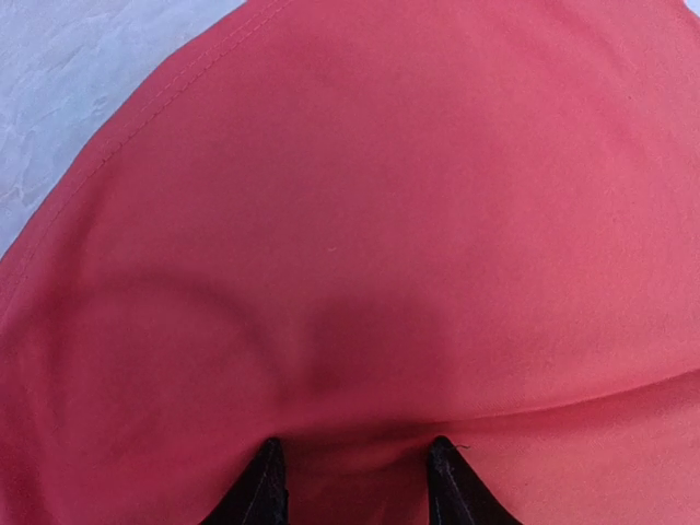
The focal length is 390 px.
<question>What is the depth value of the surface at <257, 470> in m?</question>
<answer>Looks like 0.08 m.</answer>
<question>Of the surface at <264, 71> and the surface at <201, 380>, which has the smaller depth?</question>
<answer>The surface at <201, 380> sits closer.</answer>
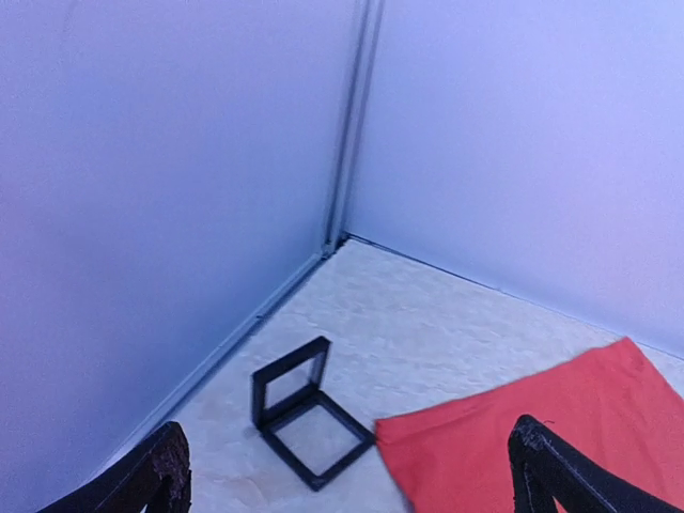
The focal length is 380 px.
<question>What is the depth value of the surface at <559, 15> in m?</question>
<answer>Looks like 0.36 m.</answer>
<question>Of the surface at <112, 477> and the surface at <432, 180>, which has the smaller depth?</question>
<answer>The surface at <112, 477> sits closer.</answer>
